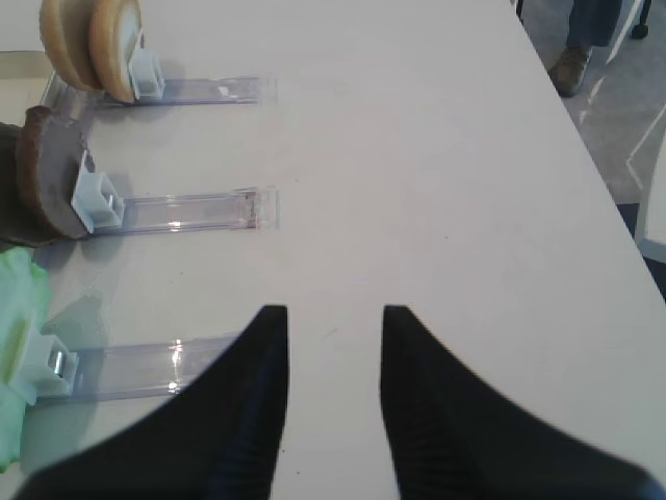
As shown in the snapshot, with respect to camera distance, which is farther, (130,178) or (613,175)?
(613,175)

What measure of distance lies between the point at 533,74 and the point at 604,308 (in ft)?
0.852

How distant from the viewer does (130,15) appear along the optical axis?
43.4cm

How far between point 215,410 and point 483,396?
41 millimetres

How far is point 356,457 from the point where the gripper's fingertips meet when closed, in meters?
0.201

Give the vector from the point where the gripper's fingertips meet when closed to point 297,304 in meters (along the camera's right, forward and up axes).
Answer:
(-0.027, 0.230, -0.024)

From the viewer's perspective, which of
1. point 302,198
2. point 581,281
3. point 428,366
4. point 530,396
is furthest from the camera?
point 302,198

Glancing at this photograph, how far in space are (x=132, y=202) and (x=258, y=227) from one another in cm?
10.4

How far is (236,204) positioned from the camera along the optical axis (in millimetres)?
405

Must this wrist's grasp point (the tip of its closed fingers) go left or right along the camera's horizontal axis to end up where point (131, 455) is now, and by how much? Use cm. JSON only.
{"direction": "left", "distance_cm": 2.4}

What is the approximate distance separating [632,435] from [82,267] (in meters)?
0.376

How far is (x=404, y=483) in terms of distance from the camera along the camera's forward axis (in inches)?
3.78

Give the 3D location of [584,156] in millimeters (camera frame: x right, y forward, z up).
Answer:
(211, 436, 66)

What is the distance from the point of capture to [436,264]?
373 mm

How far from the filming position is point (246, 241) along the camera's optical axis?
15.12 inches

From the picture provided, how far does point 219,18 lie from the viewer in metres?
0.565

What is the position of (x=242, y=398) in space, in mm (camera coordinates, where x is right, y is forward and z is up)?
(-14, 78, -25)

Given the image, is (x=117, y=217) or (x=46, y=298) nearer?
(x=46, y=298)

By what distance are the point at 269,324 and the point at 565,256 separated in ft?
1.075

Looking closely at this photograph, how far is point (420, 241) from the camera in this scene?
1.264ft

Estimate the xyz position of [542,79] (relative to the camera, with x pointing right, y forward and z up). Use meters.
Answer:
(0.202, 0.500, 0.151)

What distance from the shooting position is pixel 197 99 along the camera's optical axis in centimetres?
48.1

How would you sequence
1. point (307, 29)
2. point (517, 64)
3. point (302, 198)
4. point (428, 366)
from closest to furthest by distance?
point (428, 366) < point (302, 198) < point (517, 64) < point (307, 29)

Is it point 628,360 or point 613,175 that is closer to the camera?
point 628,360

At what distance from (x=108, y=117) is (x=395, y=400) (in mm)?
446

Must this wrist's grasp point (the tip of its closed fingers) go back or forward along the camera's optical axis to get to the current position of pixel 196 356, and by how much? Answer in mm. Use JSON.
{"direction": "forward", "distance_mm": 207}

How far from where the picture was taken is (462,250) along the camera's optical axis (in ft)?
1.249
